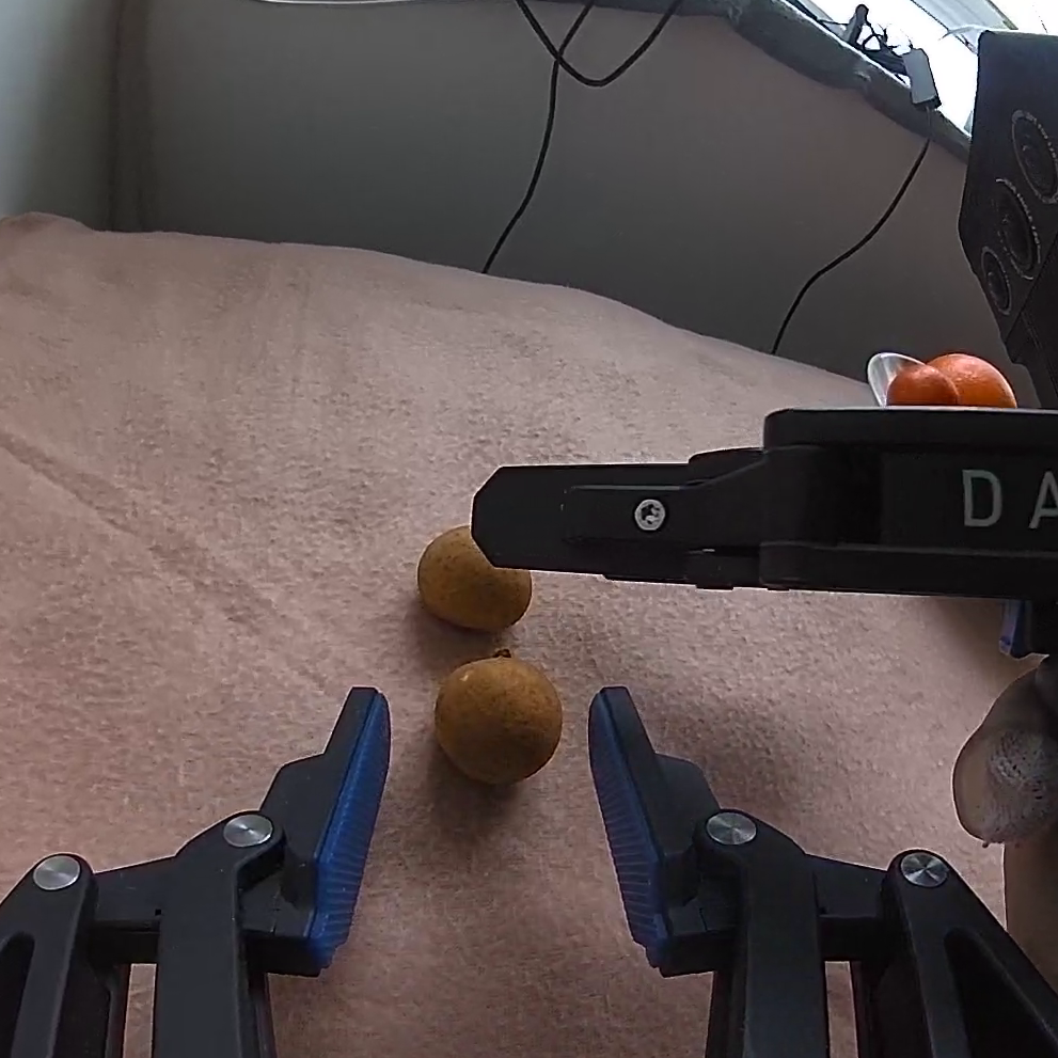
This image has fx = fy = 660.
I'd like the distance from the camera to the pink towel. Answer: 13.5 centimeters
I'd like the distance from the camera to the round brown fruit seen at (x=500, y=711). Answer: 12.1 centimeters
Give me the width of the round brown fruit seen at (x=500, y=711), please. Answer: 2.5 centimeters
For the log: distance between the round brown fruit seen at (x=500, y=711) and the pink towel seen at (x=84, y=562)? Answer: 10.3 centimeters
